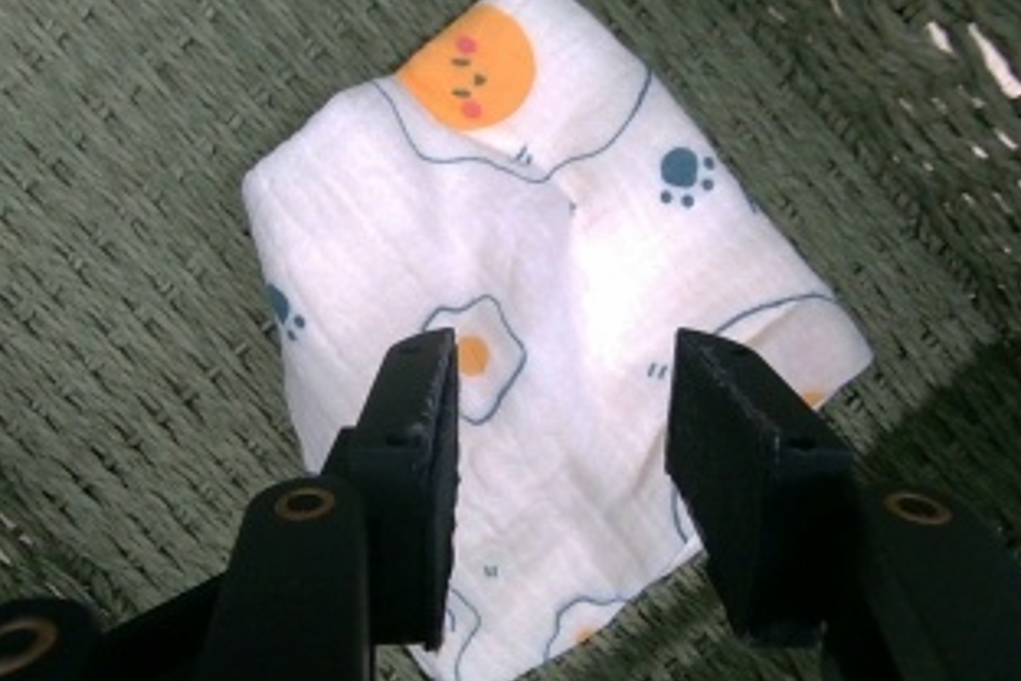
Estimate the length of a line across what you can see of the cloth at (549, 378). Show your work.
Real size ≈ 15.2 cm
Opposite edges: (334, 103), (689, 556)
Apparent size = √((689 - 334)² + (556 - 103)²) = 576 px
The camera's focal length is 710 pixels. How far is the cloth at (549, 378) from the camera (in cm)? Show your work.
Distance from the camera = focal length · real size / apparent size = 710 · 15.2 / 576 = 18.7 cm
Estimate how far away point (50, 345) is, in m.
0.209
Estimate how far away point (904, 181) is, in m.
0.192
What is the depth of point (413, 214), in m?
0.184
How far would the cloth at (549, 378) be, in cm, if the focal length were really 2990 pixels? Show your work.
Distance from the camera = focal length · real size / apparent size = 2990 · 15.2 / 576 = 78.9 cm
